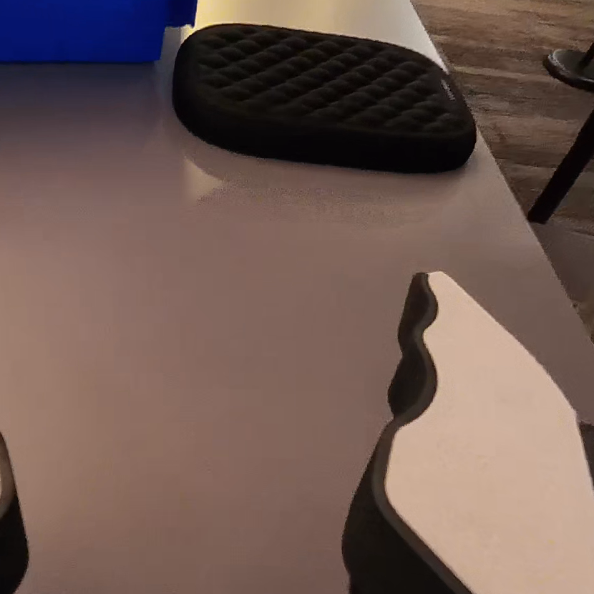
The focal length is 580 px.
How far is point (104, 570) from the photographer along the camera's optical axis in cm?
16.8

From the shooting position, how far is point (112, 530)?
0.176m

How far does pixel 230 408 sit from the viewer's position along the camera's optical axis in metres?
0.218

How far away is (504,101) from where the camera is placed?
203.1 centimetres

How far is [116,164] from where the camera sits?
0.292 meters

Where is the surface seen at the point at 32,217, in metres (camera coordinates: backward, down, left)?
(-0.252, -0.037, 0.127)

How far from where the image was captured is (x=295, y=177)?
12.74 inches

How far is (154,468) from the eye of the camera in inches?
7.61

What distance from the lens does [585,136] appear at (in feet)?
2.712

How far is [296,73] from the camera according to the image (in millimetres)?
358
